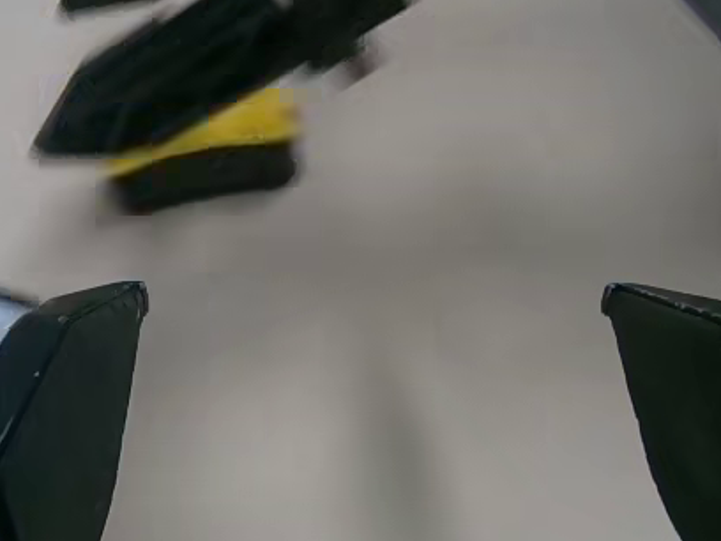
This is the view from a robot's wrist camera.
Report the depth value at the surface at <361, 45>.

roughly 19.1 cm

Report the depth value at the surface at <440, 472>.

roughly 20.6 cm

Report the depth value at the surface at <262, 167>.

roughly 27.0 cm

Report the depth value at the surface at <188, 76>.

roughly 18.7 cm

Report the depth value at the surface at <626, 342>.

roughly 10.1 cm

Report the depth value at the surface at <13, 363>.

roughly 6.7 cm

